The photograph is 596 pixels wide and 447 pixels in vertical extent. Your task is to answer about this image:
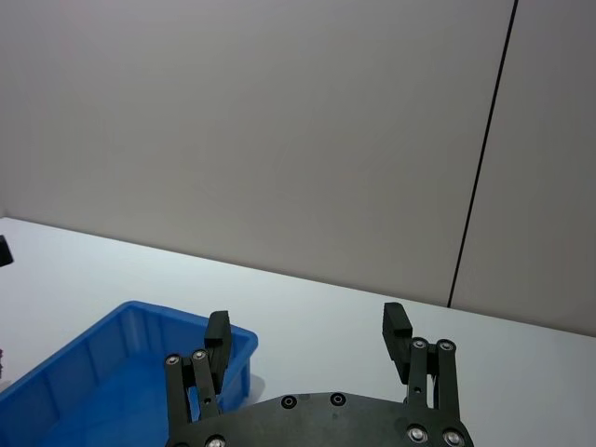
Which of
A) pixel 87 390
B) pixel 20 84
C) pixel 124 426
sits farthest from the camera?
pixel 20 84

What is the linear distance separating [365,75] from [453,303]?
14.30 inches

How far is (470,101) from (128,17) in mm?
512

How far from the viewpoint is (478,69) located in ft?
1.442

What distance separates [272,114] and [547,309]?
48.8cm

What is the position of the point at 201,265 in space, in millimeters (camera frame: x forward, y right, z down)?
(650, -168, 74)

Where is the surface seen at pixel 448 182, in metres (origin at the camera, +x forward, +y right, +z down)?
(0.500, 0.208, -0.057)

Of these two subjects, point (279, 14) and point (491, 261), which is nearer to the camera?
point (279, 14)

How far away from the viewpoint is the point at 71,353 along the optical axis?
0.363m

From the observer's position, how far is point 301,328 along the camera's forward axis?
1.664ft

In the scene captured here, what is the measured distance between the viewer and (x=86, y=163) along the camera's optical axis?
69.3 cm

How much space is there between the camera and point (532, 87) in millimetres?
427

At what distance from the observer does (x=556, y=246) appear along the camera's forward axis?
1.583 ft

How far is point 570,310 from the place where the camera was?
509 mm

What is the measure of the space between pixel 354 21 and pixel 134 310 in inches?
17.64

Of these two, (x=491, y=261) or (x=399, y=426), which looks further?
(x=491, y=261)

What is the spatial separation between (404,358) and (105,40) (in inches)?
26.06

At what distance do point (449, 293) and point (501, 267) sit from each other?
8.5 centimetres

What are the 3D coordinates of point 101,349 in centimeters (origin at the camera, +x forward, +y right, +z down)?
(40.0, -21.4, 13.8)

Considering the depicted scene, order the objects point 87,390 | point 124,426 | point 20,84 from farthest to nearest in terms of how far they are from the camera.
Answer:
point 20,84 → point 87,390 → point 124,426

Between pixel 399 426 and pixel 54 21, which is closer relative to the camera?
pixel 399 426

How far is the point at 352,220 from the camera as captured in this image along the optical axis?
1.860 ft

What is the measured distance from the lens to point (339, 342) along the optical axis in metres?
0.483
